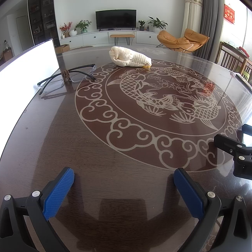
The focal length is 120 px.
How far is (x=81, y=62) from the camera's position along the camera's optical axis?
11.85 inches

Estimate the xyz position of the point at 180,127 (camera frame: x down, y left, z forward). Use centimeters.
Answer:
(0.1, -7.5, 15.1)

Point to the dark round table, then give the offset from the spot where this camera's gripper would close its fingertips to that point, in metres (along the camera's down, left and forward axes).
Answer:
[106,155], offset (-0.013, 0.017, -0.004)

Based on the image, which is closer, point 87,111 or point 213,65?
point 87,111

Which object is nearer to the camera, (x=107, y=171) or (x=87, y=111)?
(x=107, y=171)

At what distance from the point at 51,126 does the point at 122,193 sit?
13.1 cm

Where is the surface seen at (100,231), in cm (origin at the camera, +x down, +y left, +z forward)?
(9.3, 2.2, 7.3)

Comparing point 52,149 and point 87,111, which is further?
point 87,111

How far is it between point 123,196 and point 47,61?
337 millimetres

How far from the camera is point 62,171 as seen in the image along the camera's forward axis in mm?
91

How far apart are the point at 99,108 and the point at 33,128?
111 millimetres

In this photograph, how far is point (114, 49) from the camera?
0.759ft

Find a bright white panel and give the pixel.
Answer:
(13, 81)

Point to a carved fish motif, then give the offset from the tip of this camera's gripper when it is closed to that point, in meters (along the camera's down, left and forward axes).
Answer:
(164,93), offset (-0.103, -0.073, 0.072)

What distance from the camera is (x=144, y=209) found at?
88 mm

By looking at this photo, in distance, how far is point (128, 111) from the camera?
16.6 centimetres

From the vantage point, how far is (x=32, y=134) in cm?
13.8

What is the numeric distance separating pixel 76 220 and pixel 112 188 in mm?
50

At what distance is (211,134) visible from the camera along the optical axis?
0.144 meters

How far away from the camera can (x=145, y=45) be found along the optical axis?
7.213ft
